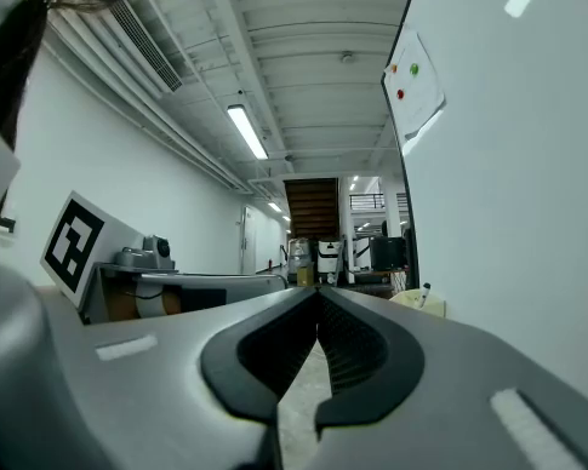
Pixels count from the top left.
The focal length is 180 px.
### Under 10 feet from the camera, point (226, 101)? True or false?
True

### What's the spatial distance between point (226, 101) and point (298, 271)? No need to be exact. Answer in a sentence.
The estimated distance from point (298, 271) to point (226, 101) is 9 feet.

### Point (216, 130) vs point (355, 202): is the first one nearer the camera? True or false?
True

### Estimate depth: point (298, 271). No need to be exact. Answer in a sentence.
The picture puts point (298, 271) at a depth of 11 feet.

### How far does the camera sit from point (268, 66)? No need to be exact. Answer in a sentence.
The depth at point (268, 66) is 4 feet.

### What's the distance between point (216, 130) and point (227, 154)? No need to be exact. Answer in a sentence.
In the real scene, point (216, 130) and point (227, 154) are separated by 2 feet, point to point.

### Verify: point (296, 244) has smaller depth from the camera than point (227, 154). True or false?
False

